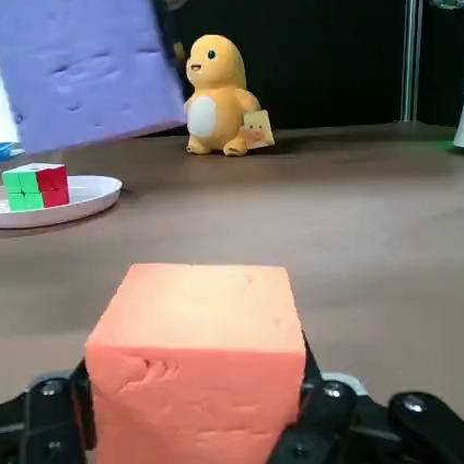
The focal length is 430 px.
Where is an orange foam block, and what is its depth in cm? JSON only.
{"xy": [196, 346], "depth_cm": 11.3}
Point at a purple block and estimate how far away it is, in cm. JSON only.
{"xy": [89, 76], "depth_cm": 18.8}
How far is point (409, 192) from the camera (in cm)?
50.3
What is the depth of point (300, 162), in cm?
73.6
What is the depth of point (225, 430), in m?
0.119
